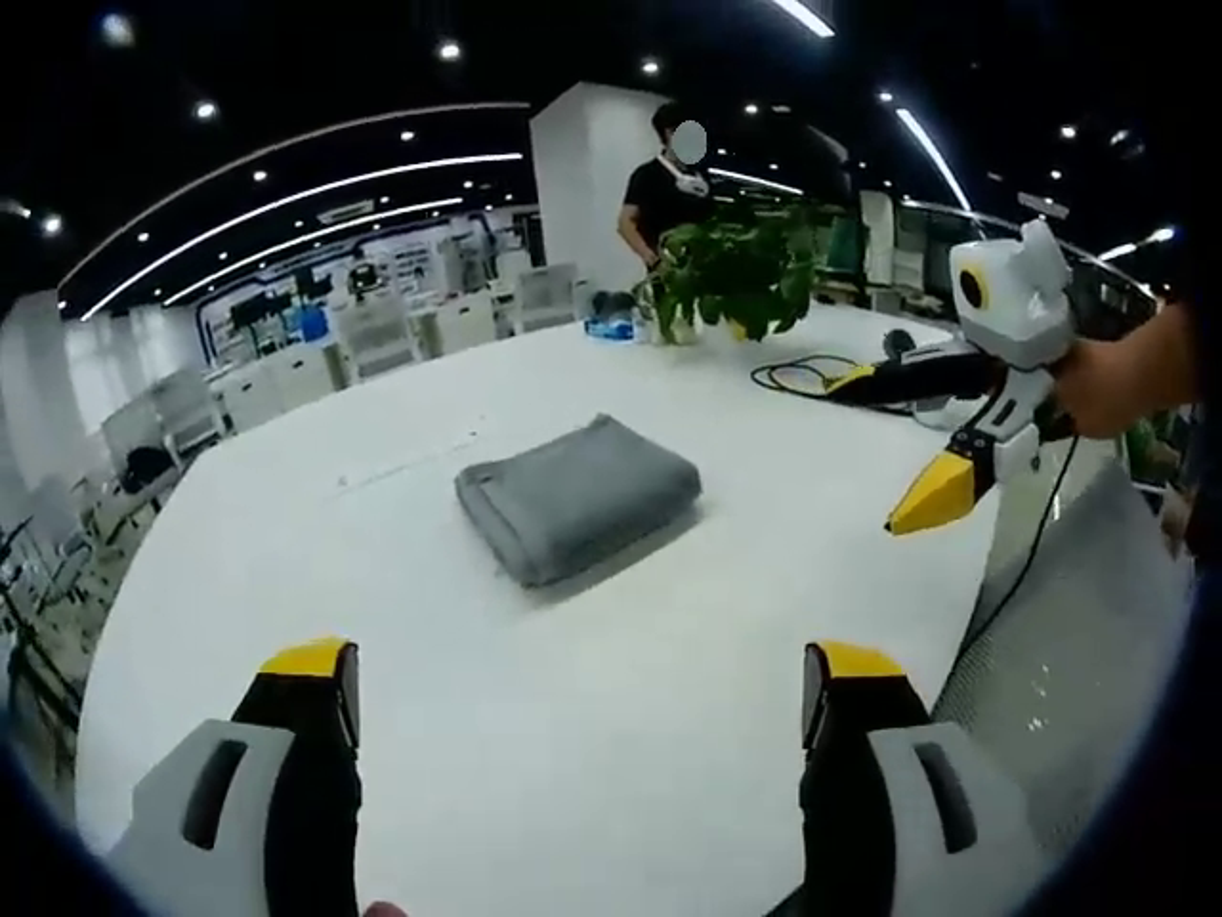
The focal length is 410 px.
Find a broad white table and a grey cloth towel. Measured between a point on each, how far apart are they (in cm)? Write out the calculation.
Broad white table: at (571, 765), depth ≈ 18.0 cm
Grey cloth towel: at (577, 497), depth ≈ 33.8 cm
Offset across the image ≈ 13.9 cm
Depth offset = 33.8 − 18.0 = 15.8 cm
Straight-line distance = √(offset across the image² + depth offset²) = √(13.9² + 15.8²) = 21.0 cm
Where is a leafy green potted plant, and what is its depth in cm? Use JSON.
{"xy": [736, 268], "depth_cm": 64.1}
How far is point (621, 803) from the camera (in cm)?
15.7
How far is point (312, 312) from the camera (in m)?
2.557
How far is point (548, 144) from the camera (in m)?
3.133
